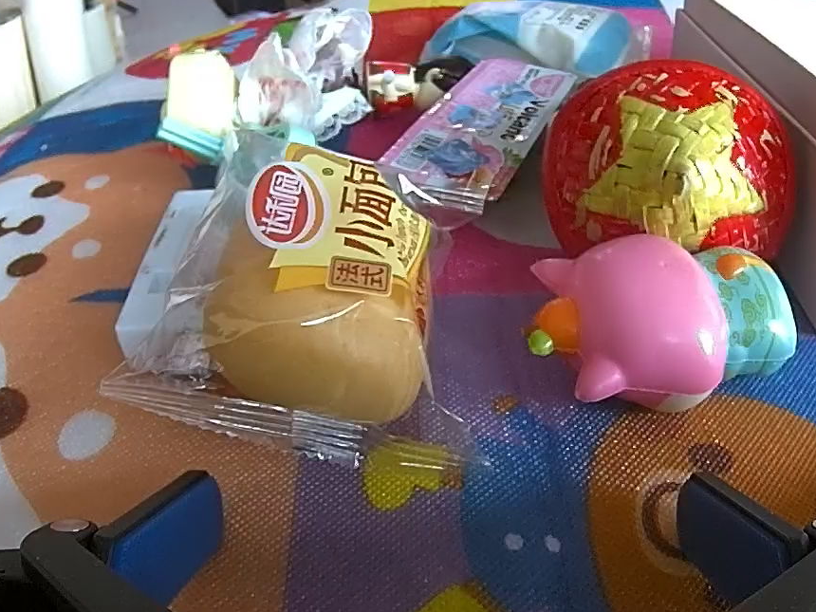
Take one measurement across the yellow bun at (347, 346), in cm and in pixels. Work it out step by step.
Actual size ≈ 5.1 cm
Edge pixels: (208, 298), (425, 374)
Size in pixels = √((425 - 208)² + (374 - 298)²) = 230 px
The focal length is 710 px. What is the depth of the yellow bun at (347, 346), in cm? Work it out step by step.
Depth = focal length × actual size / size in pixels = 710 × 5.1 / 230 = 15.7 cm
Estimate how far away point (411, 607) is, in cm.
13.3
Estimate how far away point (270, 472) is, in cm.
16.0
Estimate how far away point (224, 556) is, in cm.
14.0
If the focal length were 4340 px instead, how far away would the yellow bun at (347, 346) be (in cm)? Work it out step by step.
Depth = focal length × actual size / size in pixels = 4340 × 5.1 / 230 = 96.2 cm
